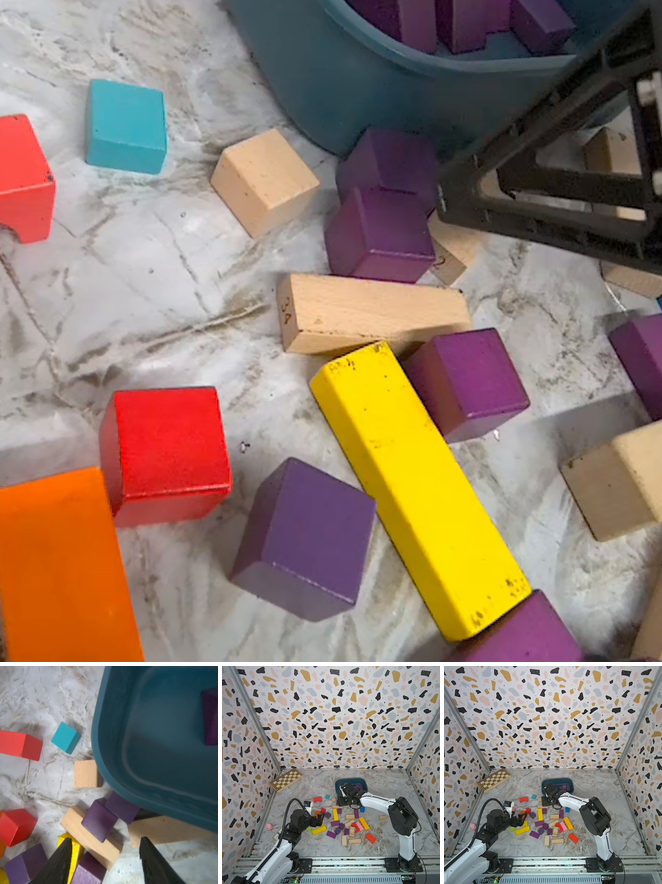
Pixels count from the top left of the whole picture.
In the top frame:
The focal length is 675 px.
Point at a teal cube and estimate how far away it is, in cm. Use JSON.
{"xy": [126, 126], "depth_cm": 24.5}
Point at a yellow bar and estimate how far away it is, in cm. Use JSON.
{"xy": [417, 491], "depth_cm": 21.3}
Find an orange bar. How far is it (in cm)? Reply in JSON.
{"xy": [69, 616], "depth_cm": 15.6}
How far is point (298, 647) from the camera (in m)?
0.20
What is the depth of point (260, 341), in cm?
23.7
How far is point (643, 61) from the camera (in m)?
0.16
